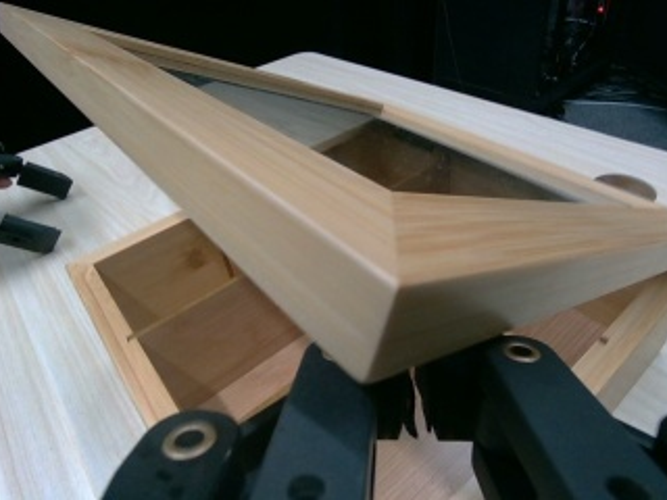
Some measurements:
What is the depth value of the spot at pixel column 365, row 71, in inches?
~25.2 in
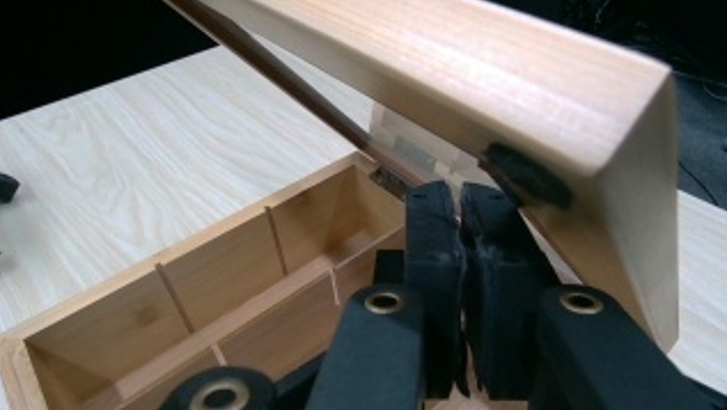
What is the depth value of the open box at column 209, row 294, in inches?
~12.8 in
